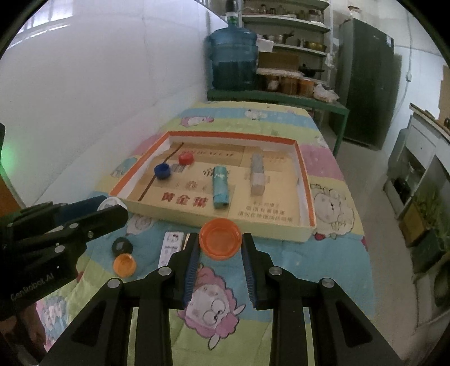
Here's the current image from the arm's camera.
What's the minimum gripper opening that fits around the orange cap located at [221, 236], in inches? Reply in plain English.
The estimated width of the orange cap located at [221, 236] is 1.1 inches.

the depth at the cartoon-print cloth, in inches? Reply in plain English.
In camera coordinates, the cartoon-print cloth has a depth of 5.3 inches.

How much distance lies between the cartoon-print cloth located at [219, 329] and the orange cap located at [221, 236], point to point, in inches? Reply in plain English.
A string stretched from the cartoon-print cloth located at [219, 329] to the orange cap located at [221, 236] would measure 4.2 inches.

